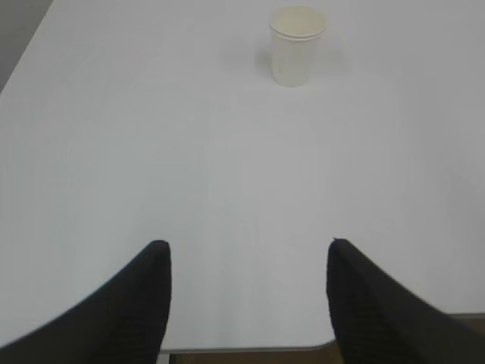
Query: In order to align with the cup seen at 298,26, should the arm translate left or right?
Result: right
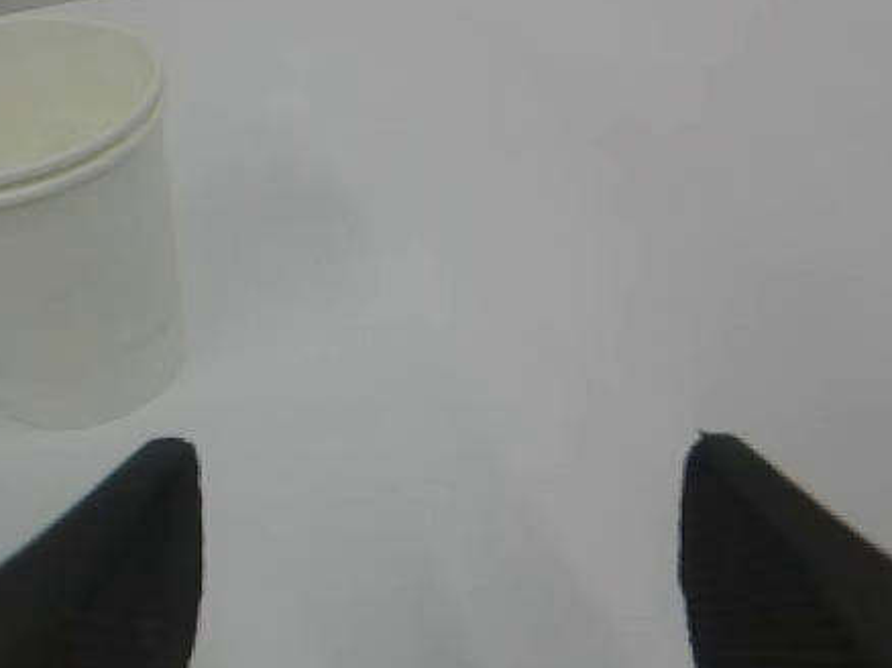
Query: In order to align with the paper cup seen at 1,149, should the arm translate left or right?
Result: left
